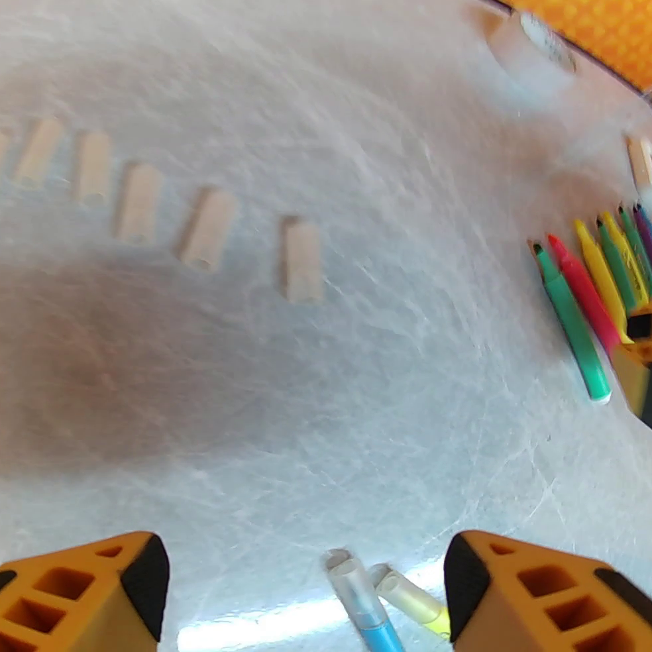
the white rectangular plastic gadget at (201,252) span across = 1.8 cm
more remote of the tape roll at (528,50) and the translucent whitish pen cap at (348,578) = the tape roll
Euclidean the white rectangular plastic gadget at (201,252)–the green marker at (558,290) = 22.2 cm
